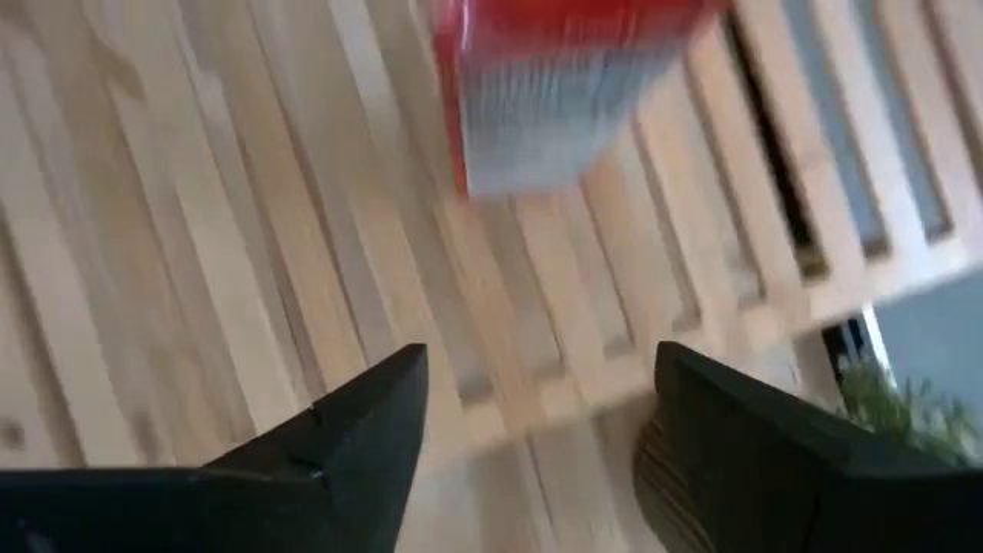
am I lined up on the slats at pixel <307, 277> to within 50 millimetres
no
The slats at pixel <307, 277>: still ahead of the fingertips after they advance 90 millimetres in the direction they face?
no
